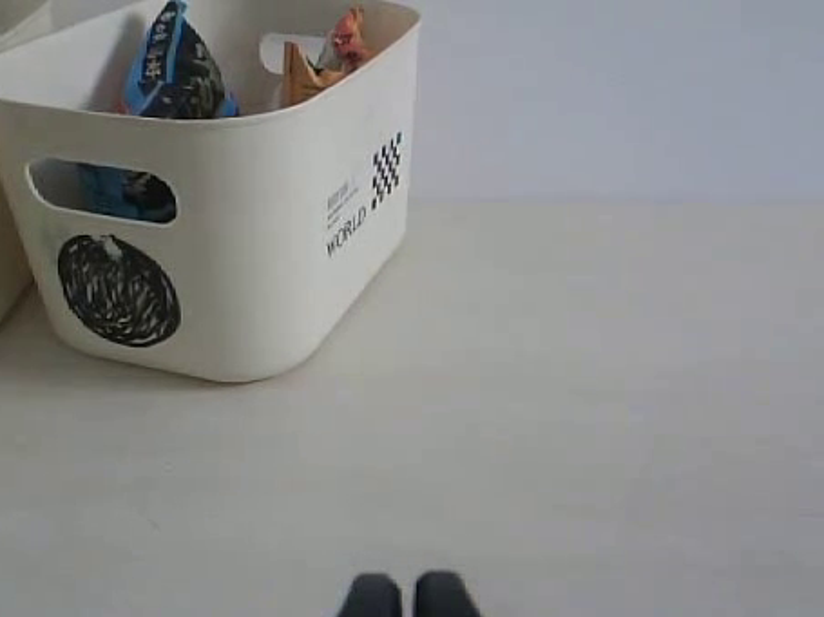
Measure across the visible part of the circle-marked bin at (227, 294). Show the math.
Actual size ≈ 23.0 cm
Opposite edges: (8, 190), (406, 190)
Size in pixels = 406 − 8 = 398 px
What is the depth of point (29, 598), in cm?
35.0
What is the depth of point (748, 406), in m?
0.455
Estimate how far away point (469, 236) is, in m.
0.617
